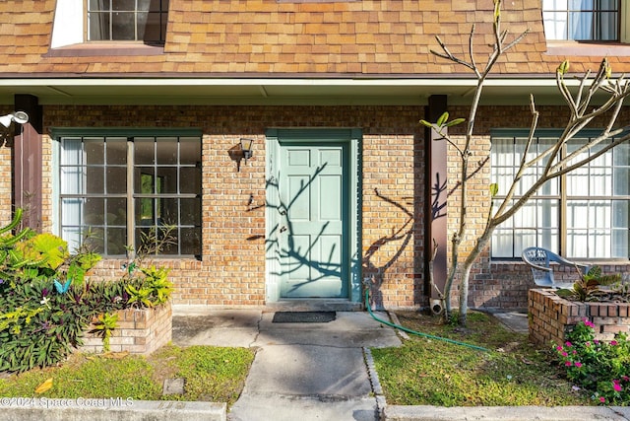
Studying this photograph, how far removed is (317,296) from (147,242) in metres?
2.55

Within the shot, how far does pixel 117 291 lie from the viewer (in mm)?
3885

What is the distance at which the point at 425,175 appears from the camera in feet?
18.5

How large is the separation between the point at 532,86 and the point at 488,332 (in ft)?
10.1

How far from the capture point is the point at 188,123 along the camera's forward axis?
18.8 feet

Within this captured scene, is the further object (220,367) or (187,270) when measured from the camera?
(187,270)

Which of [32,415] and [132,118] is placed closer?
[32,415]

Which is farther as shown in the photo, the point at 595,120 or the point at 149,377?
the point at 595,120

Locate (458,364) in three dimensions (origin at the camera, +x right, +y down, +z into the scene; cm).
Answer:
(129, 138, 367)

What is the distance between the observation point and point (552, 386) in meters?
3.28

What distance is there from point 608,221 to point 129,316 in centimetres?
636

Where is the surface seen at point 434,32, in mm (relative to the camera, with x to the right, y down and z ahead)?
(1581, -2355, 5383)

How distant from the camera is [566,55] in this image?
17.6ft

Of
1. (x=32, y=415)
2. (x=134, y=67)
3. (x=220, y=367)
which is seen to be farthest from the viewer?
(x=134, y=67)

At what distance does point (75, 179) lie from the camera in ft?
19.4

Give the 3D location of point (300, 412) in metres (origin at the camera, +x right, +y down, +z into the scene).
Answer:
(-0.11, 1.51, 3.06)

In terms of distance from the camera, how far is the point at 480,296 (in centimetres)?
570

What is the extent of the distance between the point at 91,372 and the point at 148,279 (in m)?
0.91

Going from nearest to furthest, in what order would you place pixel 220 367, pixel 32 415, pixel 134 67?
1. pixel 32 415
2. pixel 220 367
3. pixel 134 67

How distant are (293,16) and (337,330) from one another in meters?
4.14

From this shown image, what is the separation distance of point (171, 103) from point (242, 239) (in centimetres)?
214

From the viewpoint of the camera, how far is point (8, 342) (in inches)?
136

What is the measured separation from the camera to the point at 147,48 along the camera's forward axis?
5539 mm
